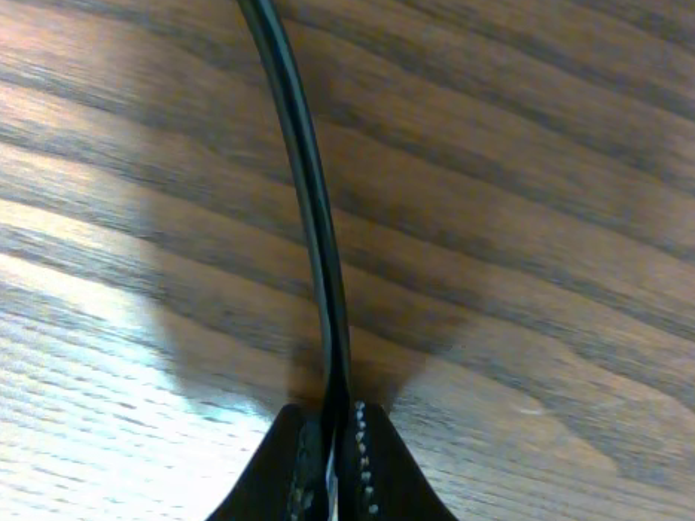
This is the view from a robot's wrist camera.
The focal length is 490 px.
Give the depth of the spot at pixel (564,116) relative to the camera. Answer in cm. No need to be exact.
8 cm from the camera.
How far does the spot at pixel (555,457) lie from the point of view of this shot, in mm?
The camera is 101 mm from the spot at pixel (555,457).
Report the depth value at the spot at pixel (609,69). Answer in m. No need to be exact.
I'd estimate 0.08 m.
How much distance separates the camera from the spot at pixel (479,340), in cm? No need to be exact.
The depth is 9 cm.
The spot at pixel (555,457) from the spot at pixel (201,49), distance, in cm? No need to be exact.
I'd say 10 cm.
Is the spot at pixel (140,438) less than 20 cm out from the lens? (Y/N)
Y
